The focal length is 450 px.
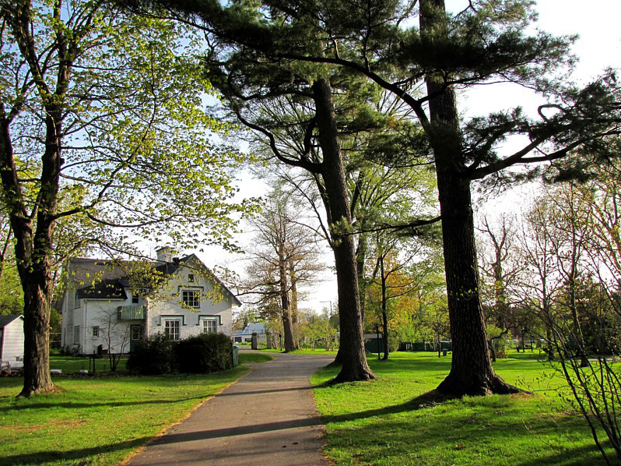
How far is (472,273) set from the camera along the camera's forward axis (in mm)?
8789

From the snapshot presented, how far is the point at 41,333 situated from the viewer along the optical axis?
1191 cm

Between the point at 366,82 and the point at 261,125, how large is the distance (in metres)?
3.77

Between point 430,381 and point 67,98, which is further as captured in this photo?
point 430,381

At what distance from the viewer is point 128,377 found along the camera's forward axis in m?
17.4

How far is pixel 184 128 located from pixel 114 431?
756cm

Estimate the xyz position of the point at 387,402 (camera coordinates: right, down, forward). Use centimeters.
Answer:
(159, 347, 925)

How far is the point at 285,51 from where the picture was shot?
28.2ft

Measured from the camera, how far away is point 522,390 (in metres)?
8.48

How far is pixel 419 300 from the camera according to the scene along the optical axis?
3937cm

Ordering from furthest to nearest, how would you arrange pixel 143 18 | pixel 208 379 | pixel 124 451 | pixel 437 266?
pixel 437 266
pixel 208 379
pixel 143 18
pixel 124 451

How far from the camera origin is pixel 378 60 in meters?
8.81

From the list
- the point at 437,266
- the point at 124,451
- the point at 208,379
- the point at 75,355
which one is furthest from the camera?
the point at 75,355

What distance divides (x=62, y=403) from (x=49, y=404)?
28 cm

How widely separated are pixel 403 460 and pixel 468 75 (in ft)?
21.7

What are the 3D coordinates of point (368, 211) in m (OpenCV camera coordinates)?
(1.35, -0.50, 10.47)

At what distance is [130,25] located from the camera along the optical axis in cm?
1192

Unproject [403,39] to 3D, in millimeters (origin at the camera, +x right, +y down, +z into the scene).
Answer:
(1643, -3417, 7965)

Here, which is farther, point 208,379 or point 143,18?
point 208,379

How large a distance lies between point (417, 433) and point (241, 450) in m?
2.45

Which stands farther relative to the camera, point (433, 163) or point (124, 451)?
point (433, 163)

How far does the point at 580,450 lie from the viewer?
494cm

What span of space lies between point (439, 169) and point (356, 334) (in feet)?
20.2
